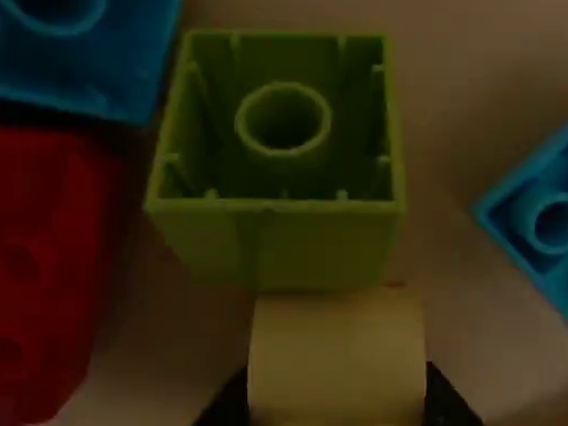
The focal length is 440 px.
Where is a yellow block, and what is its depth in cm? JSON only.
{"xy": [336, 350], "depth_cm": 7.4}
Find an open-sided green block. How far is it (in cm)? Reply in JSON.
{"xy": [275, 229], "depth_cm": 5.4}
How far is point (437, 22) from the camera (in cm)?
7.6
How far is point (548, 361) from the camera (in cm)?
9.5
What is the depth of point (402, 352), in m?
0.074
